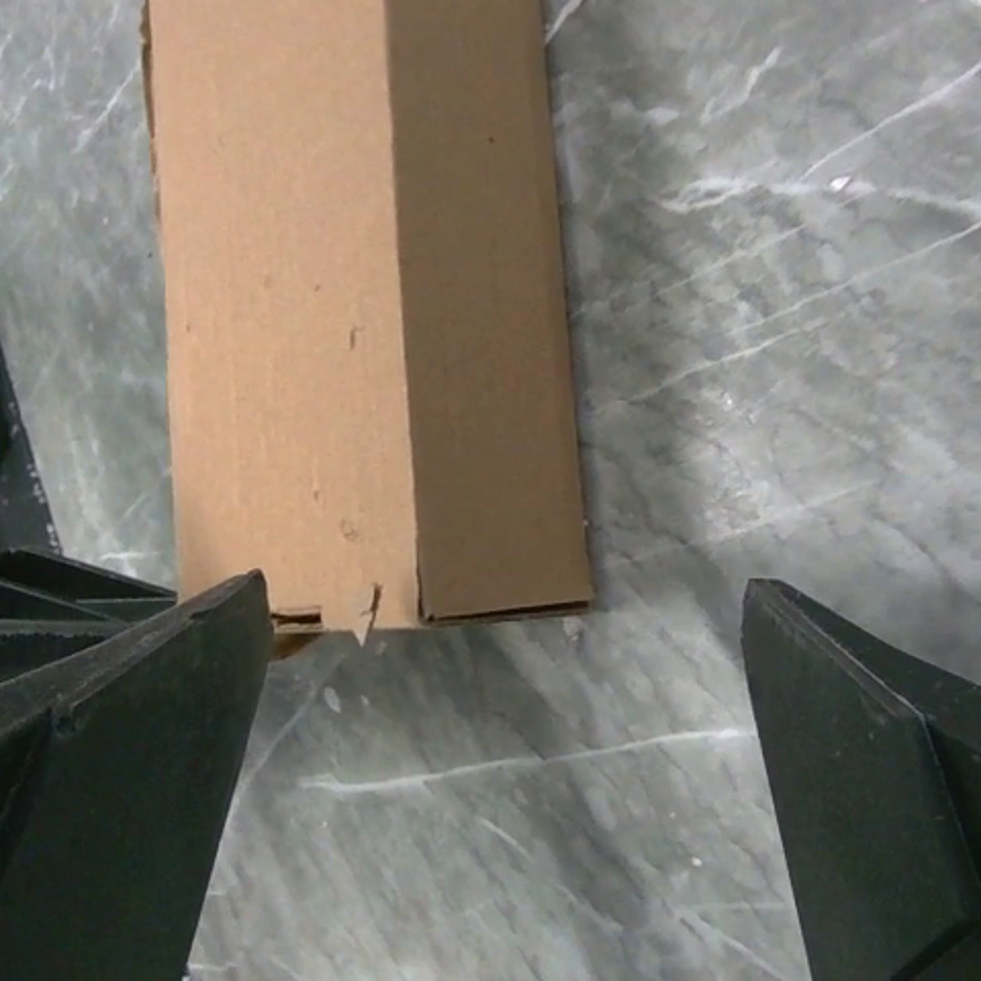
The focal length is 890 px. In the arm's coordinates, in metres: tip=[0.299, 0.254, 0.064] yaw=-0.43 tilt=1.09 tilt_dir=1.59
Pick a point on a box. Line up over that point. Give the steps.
Box: at (354, 142)
Spot straight below the gripper: (672, 585)
Offset right in the picture: about -0.039 m
Offset up in the picture: about 0.090 m
Picture right, in the arm's axes = (cos(yaw), sin(yaw)) = (cos(-0.43), sin(-0.43)) = (0.909, -0.417)
Picture up, in the arm's axes = (-sin(yaw), cos(yaw)) = (0.417, 0.909)
Move = offset right * picture right + offset up * picture up = -0.039 * (0.909, -0.417) + 0.090 * (0.417, 0.909) = (0.002, 0.098) m
Target = tip + move = (0.299, 0.254) + (0.002, 0.098) = (0.301, 0.352) m
Length of the move = sqrt(0.002^2 + 0.098^2) = 0.098 m
Lined up before the move (within 0.02 m)? 0.098 >= 0.02, so no
